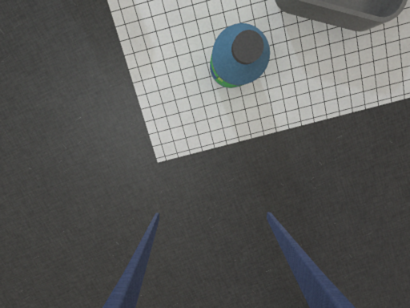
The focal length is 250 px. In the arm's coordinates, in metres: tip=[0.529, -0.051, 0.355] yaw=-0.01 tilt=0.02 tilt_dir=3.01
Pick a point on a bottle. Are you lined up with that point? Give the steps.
Bottle: pixel (242, 52)
Going straight down, the gripper lands at: (206, 142)
Offset right in the picture ≈ 0.031 m
Offset up in the picture ≈ 0.115 m
Picture right, in the arm's axes = (cos(yaw), sin(yaw)) = (cos(-0.01), sin(-0.01)) = (1.000, -0.010)
Picture up, in the arm's axes = (-sin(yaw), cos(yaw)) = (0.010, 1.000)
Move = offset right · picture right + offset up · picture up = 0.031 · (1.000, -0.010) + 0.115 · (0.010, 1.000) = (0.032, 0.115) m
New position = tip + move = (0.529, -0.051) + (0.032, 0.115) = (0.561, 0.064) m
Length of the move = √(0.032² + 0.115²) = 0.119 m
Lined up (within 0.02 m)? 0.119 ≥ 0.02, so no
